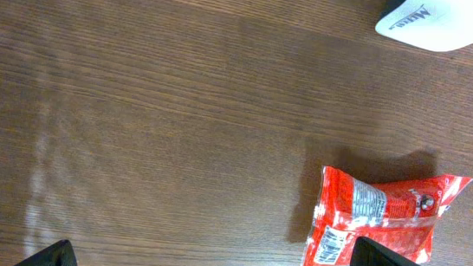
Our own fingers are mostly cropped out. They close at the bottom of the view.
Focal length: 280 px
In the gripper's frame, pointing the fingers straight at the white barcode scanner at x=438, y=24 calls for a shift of 19.9 cm right and 6.7 cm up.
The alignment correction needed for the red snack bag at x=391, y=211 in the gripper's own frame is 17.6 cm right and 10.2 cm down.
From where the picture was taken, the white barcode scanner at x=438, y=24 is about 24.8 cm away.
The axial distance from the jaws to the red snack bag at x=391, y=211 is 15.6 cm.
